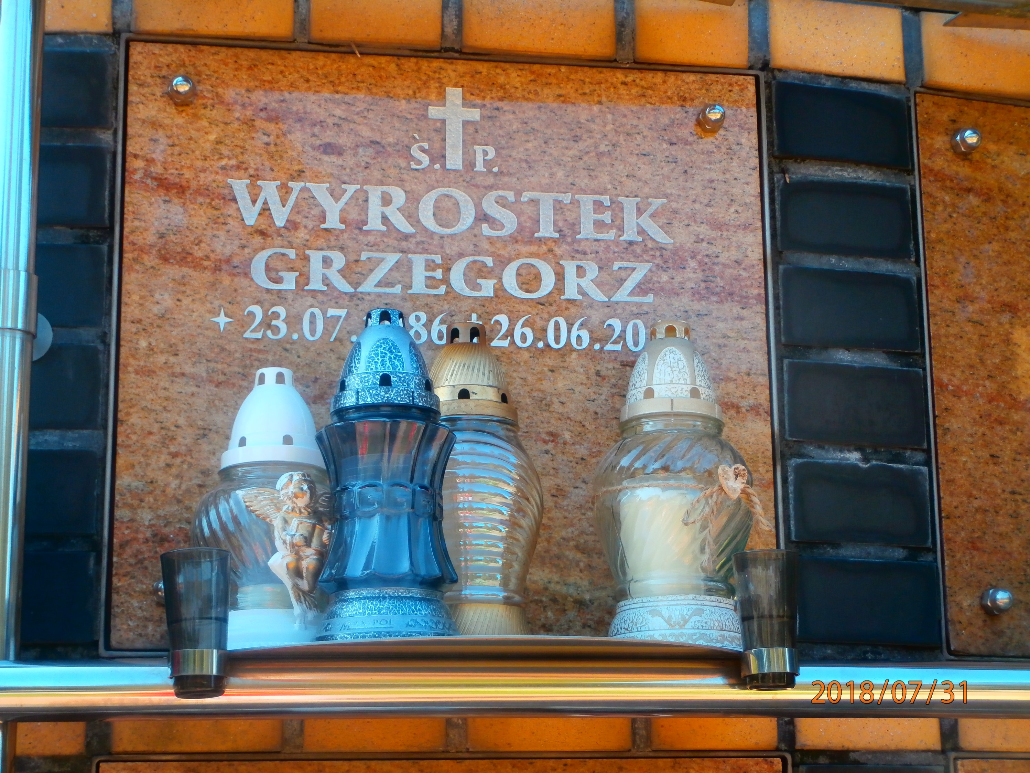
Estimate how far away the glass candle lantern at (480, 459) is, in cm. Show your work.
Opposite edges: (480, 323), (498, 633)
Physical size ≈ 22.5 cm
Size in pixels = √((498 − 480)² + (633 − 323)²) = 311 px
Focal length ≈ 2020 px
Depth = focal length × physical size ÷ size in pixels = 2020 × 22.5 ÷ 311 = 146.1 cm
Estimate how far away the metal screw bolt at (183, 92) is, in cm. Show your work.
Opposite edges: (181, 75), (181, 105)
Physical size ≈ 2.4 cm
Size in pixels = 105 − 75 = 30 px
Depth = focal length × physical size ÷ size in pixels = 2020 × 2.4 ÷ 30 = 161.6 cm
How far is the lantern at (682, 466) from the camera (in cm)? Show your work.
Opposite edges: (680, 320), (680, 641)
Physical size ≈ 22.7 cm
Size in pixels = 641 − 320 = 321 px
Depth = focal length × physical size ÷ size in pixels = 2020 × 22.7 ÷ 321 = 142.8 cm
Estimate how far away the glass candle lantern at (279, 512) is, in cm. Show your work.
Opposite edges: (262, 367), (262, 646)
Physical size ≈ 19.1 cm
Size in pixels = 646 − 367 = 279 px
Depth = focal length × physical size ÷ size in pixels = 2020 × 19.1 ÷ 279 = 138.3 cm
